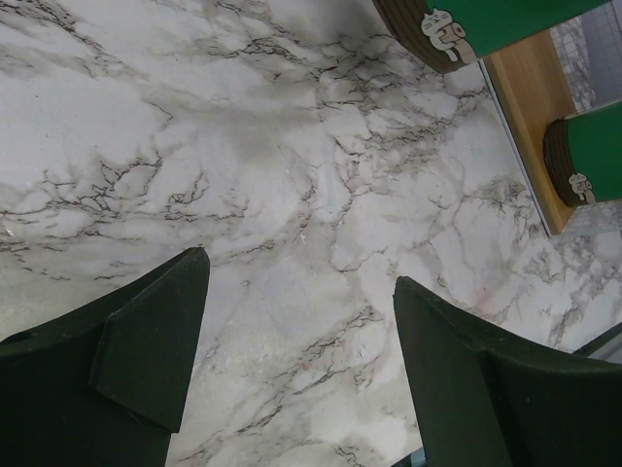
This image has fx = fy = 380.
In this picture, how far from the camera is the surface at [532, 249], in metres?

0.438 m.

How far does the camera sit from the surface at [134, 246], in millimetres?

196 mm.

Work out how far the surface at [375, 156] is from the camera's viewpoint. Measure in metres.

0.307 m.

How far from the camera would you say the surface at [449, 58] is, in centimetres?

23.4 cm.

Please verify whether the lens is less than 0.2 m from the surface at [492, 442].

Yes.

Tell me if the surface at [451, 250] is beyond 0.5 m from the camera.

No.

